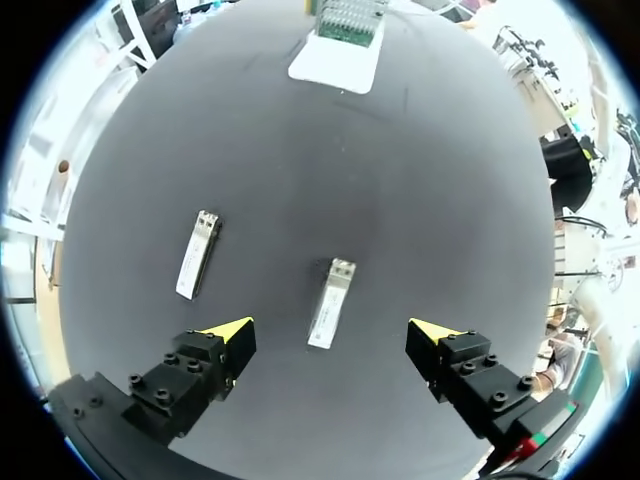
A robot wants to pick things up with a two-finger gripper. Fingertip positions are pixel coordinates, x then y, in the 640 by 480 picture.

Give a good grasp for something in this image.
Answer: [[180, 224], [233, 243]]

